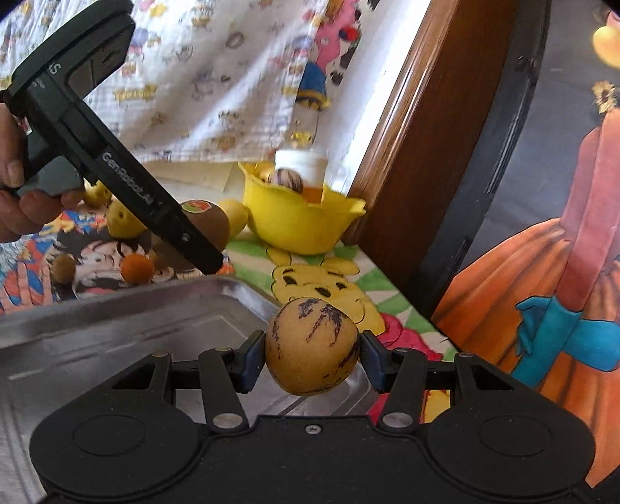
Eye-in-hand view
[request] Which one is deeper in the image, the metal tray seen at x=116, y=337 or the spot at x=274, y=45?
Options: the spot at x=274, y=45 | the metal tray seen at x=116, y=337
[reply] the spot at x=274, y=45
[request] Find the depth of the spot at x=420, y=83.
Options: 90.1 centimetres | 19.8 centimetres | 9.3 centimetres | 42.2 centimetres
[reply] 42.2 centimetres
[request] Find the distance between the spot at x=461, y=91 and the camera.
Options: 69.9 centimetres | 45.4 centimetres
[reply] 45.4 centimetres
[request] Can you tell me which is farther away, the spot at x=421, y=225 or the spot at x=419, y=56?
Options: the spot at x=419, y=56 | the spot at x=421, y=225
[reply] the spot at x=421, y=225
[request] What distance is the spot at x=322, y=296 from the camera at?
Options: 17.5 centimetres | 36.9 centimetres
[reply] 36.9 centimetres
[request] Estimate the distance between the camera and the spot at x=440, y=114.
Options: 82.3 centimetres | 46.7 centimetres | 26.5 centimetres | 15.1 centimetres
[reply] 46.7 centimetres
